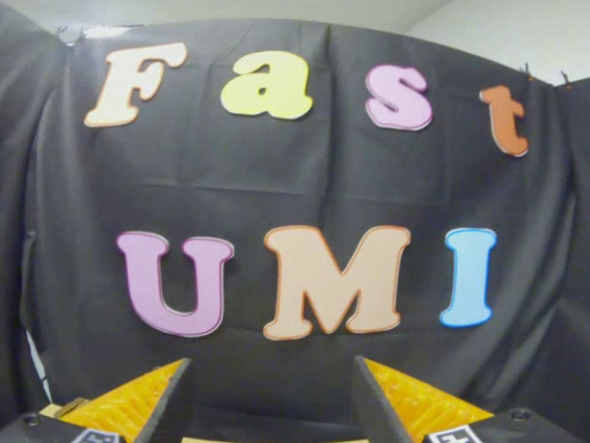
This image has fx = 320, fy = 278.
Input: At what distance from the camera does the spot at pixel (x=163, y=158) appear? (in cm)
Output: 75.1 centimeters.
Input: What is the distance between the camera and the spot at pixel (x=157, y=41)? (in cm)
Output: 77.6 centimeters.
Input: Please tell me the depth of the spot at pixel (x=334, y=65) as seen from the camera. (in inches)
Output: 30.6 inches.
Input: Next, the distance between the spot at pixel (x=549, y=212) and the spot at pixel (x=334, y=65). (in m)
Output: 0.794 meters.
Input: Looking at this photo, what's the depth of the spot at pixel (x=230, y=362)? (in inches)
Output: 28.8 inches.
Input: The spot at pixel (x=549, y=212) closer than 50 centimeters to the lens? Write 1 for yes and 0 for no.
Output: 0
